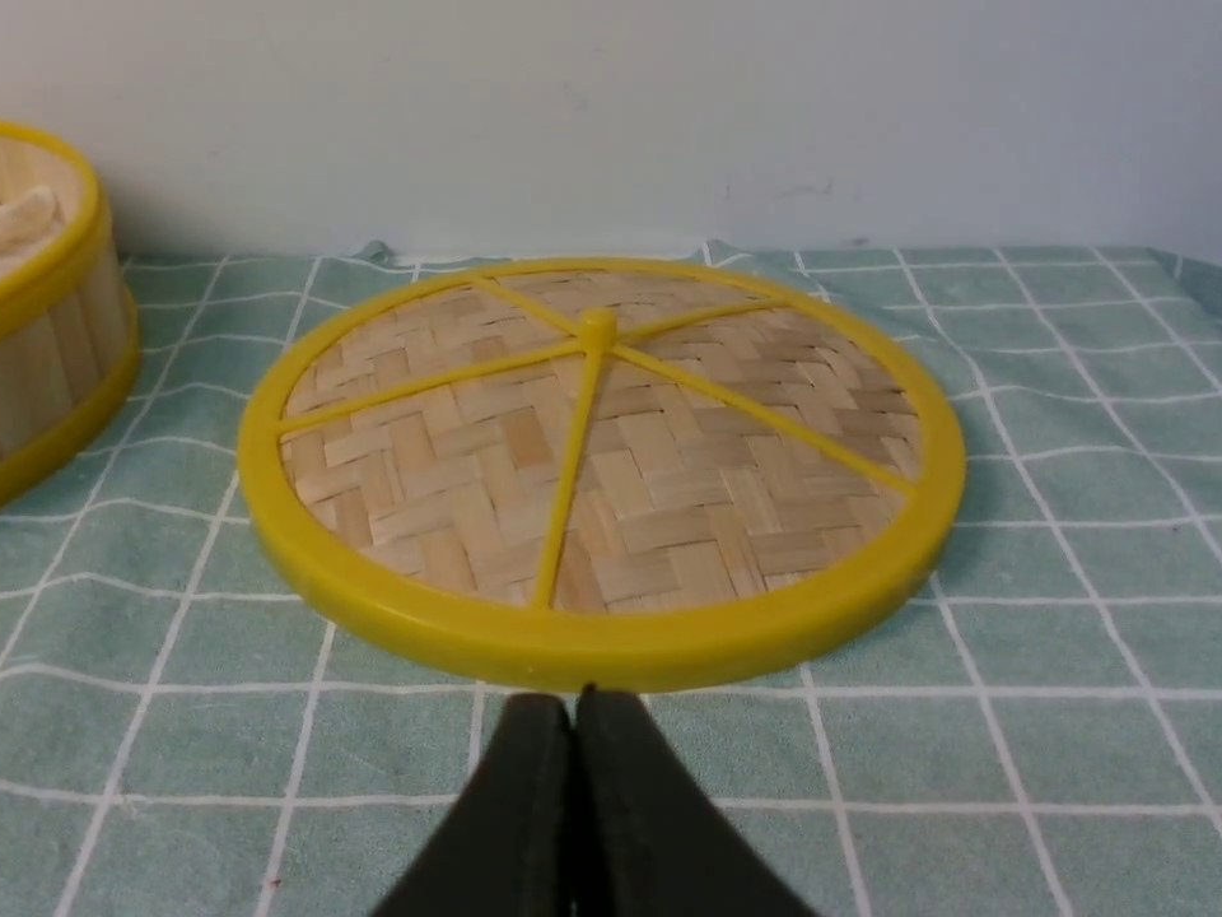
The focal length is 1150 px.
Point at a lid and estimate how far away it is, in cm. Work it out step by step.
Position in the image: (615, 443)
Edge pixels: (242, 474), (961, 474)
Size in pixels = 961 − 242 = 719 px
True size ≈ 22.3 cm
Depth = focal length × true size / size in pixels = 1150 × 22.3 / 719 = 35.7 cm
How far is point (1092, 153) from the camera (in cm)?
50.4
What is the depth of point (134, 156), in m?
0.52
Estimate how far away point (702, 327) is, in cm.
42.4
